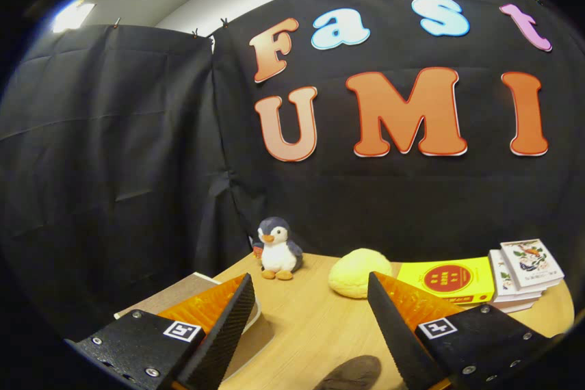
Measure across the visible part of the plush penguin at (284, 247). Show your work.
Real span ≈ 11.9 cm
Edge pixels: (262, 249), (298, 246)
Span in pixels = √((298 − 262)² + (249 − 246)²) = 36 px
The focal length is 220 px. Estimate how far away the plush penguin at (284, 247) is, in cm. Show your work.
Distance = focal length × real span ÷ span in pixels = 220 × 11.9 ÷ 36 = 72.7 cm
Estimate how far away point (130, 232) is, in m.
0.686
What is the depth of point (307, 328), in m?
0.429
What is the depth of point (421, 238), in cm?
71.6
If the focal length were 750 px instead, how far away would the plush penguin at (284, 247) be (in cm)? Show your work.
Distance = focal length × real span ÷ span in pixels = 750 × 11.9 ÷ 36 = 247.9 cm
